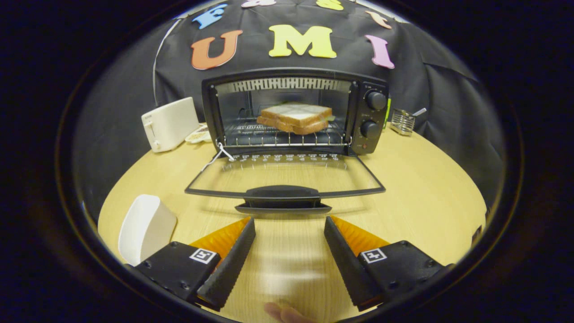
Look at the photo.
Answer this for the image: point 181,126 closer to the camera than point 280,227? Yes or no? No
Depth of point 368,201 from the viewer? 18.7 centimetres
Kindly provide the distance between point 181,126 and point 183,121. 2.0 centimetres
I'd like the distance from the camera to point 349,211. 17.5 centimetres
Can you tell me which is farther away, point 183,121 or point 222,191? Point 183,121
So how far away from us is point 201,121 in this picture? 64.5 centimetres
